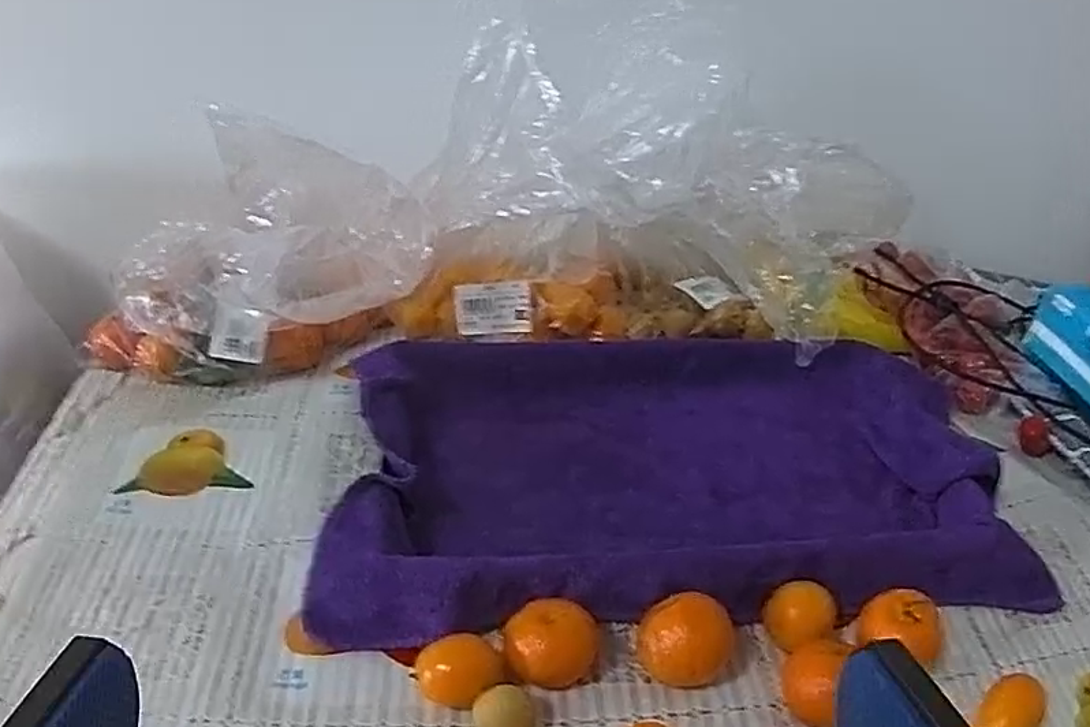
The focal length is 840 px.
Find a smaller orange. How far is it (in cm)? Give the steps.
Pixel: (454, 667)
Edge pixels: (424, 695), (488, 644)
Apparent span = sqrt((488 - 424)^2 + (695 - 644)^2) = 82 px
Actual span: about 3.5 cm
Depth = focal length * actual span / apparent span = 840 * 3.5 / 82 = 35.9 cm
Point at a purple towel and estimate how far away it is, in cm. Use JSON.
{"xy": [607, 477], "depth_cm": 48.0}
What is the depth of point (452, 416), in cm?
53.1
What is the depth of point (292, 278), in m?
0.512
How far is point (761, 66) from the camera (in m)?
0.624
